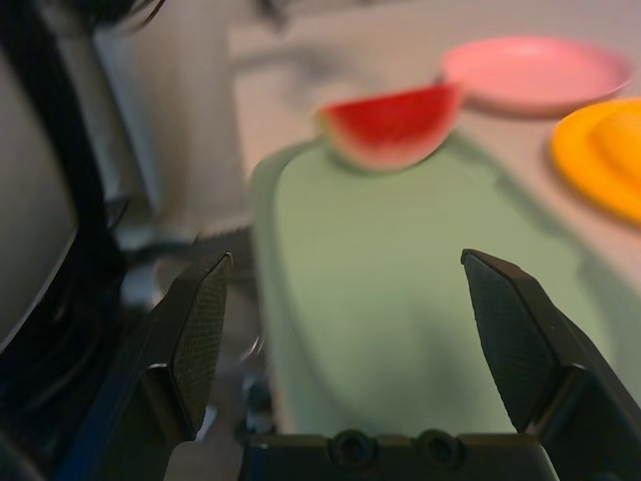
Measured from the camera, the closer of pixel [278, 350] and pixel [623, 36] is pixel [278, 350].
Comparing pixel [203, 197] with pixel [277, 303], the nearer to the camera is pixel [277, 303].
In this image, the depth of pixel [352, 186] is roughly 11.9 in.
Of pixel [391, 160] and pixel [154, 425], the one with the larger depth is pixel [391, 160].
